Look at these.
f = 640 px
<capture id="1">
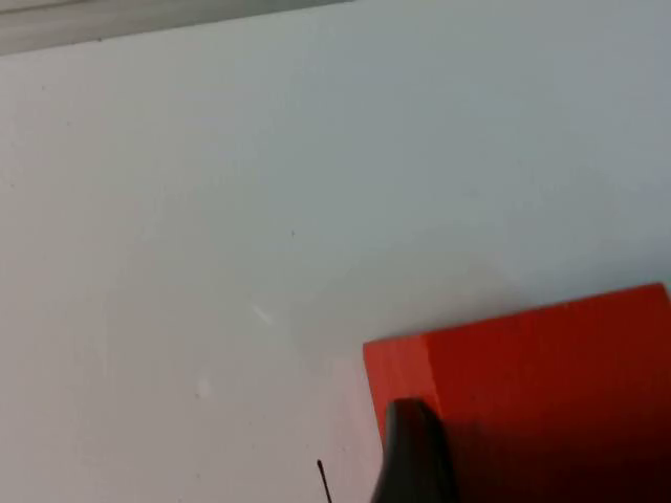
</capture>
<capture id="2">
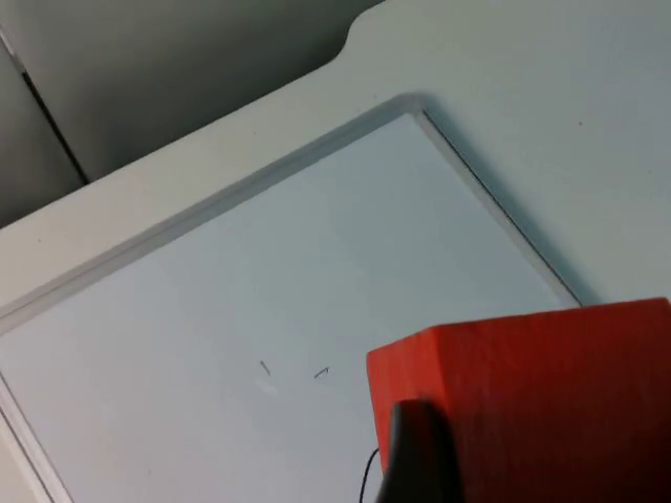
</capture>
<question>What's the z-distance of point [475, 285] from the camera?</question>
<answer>48.5 cm</answer>
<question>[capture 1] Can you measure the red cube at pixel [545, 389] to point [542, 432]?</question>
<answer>0.7 cm</answer>
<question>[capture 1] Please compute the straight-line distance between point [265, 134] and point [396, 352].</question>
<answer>7.3 cm</answer>
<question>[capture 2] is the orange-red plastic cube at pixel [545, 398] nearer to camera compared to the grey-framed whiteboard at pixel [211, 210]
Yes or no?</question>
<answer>yes</answer>
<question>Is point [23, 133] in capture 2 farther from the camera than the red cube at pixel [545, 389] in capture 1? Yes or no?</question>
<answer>yes</answer>
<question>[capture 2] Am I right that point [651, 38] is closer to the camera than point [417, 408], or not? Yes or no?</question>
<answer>no</answer>
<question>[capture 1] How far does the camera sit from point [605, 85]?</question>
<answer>19.2 cm</answer>
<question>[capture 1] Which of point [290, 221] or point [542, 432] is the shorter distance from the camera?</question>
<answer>point [542, 432]</answer>
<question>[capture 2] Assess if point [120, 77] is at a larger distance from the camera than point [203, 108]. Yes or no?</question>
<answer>no</answer>
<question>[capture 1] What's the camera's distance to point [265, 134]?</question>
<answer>17.2 cm</answer>
